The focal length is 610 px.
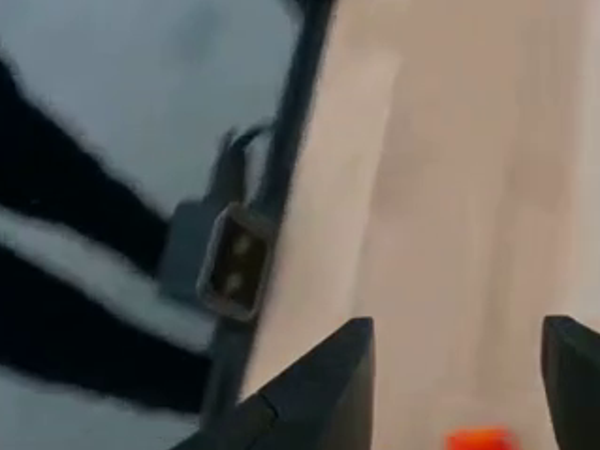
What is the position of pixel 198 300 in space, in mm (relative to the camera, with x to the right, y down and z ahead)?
(-41, 32, 266)

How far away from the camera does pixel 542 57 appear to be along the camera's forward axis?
0.922 feet

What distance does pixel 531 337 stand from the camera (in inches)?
9.46

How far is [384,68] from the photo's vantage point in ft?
1.04

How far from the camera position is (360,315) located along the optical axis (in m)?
0.28

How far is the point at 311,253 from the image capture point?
0.975 feet

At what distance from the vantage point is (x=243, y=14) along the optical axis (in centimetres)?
135.6

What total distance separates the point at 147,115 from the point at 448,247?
119.0cm

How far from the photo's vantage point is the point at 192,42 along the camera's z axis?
1393mm

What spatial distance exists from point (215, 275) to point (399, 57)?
0.485 feet

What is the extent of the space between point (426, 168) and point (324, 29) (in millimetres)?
107

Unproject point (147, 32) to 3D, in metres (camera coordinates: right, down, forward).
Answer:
(-0.338, -0.436, 1.464)

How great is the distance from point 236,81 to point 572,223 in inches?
43.88

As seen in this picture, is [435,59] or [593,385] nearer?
[593,385]

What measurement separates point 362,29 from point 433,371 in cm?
18.7

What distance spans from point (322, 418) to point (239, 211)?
212mm

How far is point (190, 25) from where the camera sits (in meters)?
1.42

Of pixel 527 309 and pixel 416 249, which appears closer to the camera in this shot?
pixel 527 309

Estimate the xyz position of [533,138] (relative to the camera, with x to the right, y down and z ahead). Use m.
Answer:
(0.108, -0.040, 0.269)

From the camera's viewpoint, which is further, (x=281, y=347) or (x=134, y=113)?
(x=134, y=113)

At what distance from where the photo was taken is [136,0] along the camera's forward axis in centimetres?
152.1

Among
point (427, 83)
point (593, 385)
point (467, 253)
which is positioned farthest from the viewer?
point (427, 83)

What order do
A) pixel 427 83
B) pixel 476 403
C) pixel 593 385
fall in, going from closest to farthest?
1. pixel 593 385
2. pixel 476 403
3. pixel 427 83
